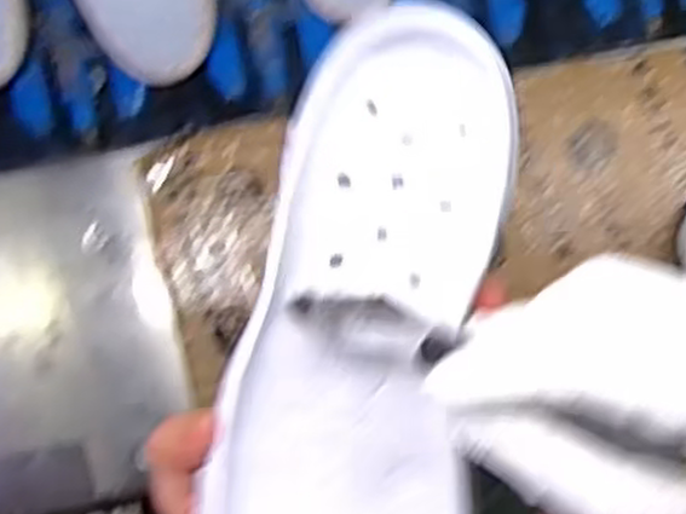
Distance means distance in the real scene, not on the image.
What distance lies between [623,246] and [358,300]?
12.99 inches

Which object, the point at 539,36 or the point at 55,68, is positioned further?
the point at 539,36

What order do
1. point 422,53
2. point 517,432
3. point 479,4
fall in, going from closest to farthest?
1. point 517,432
2. point 422,53
3. point 479,4

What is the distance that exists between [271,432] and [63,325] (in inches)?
15.98

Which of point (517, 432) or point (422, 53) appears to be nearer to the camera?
point (517, 432)

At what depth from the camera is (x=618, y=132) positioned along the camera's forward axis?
23.24 inches

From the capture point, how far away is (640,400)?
0.221m

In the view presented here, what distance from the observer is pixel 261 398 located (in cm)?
32.1

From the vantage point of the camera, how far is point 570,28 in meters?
0.802

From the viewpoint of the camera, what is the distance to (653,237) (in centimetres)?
58.9

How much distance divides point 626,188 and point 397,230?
0.317 metres

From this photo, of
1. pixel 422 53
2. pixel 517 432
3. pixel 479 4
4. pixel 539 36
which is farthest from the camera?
pixel 539 36

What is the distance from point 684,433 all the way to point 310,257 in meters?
0.155

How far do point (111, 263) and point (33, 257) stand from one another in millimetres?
61

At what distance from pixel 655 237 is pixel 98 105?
417mm

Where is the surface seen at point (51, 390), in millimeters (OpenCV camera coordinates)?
(-199, 97, 691)

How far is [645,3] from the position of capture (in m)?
0.624

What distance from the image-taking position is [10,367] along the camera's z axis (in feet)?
2.267

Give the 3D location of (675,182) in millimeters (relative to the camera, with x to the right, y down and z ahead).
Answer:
(229, -54, 583)

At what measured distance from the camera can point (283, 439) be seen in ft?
1.057

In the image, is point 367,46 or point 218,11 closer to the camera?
point 367,46

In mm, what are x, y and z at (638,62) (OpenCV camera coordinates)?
(204, -137, 595)

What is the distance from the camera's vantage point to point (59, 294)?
27.05 inches
